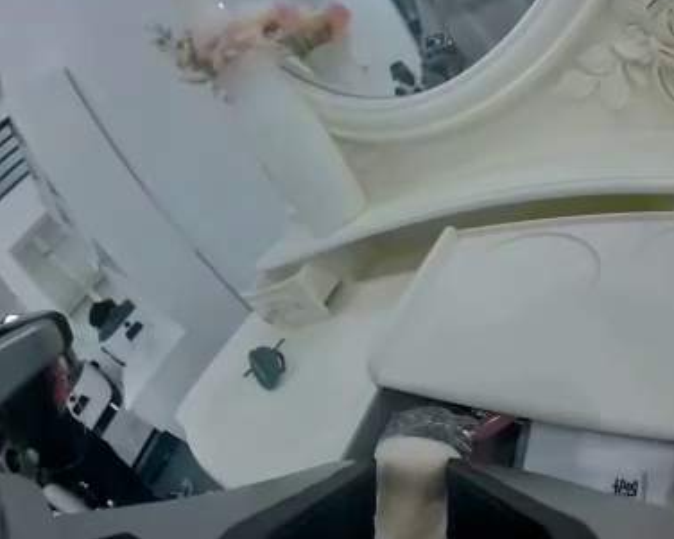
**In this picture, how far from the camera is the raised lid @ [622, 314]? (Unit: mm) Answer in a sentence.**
Seen from the camera, the raised lid @ [622, 314] lies at a depth of 75 mm.

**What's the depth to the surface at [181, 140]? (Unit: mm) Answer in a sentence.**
The surface at [181, 140] appears at a camera distance of 650 mm.

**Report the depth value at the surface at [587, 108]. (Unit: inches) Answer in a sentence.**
The z-distance from the camera to the surface at [587, 108] is 7 in.

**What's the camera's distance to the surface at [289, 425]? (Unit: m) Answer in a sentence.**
The surface at [289, 425] lies at roughly 0.26 m from the camera.

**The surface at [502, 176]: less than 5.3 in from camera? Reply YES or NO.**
NO

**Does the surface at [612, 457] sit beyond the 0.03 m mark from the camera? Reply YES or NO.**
YES

